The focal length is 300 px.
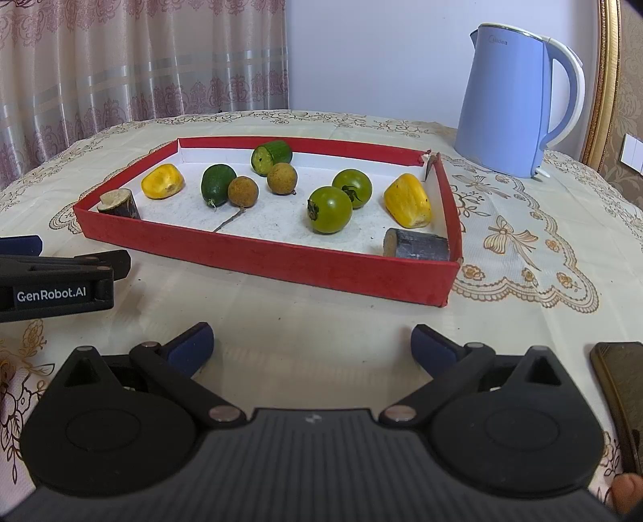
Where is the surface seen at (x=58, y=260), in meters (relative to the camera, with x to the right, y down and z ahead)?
(-0.127, 0.003, 0.110)

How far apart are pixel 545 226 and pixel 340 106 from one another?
1123mm

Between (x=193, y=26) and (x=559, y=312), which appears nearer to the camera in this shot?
(x=559, y=312)

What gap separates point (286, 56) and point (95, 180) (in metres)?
1.145

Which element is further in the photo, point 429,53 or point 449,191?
point 429,53

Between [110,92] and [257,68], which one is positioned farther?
[257,68]

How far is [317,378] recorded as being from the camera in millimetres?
136

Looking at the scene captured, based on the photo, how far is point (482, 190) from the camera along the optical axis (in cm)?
30.6

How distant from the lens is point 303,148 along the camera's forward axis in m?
0.321

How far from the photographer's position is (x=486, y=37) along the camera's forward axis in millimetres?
296

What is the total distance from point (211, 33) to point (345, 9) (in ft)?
1.783

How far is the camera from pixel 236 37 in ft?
3.212

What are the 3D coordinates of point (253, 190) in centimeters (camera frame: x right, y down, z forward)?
(-5.0, -5.4, 24.8)

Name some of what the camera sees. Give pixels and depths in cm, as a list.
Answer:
- red tray [257, 257]: 17.8 cm

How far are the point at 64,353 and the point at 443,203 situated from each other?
0.295 m

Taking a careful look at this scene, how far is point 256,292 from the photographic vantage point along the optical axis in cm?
18.1

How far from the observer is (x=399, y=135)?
469 mm

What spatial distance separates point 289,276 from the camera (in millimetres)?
182
